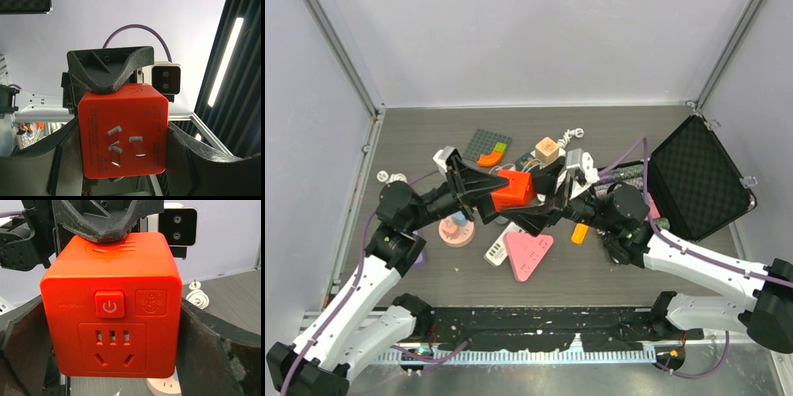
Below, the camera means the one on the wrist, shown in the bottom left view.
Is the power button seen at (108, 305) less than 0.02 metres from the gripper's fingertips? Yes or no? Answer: no
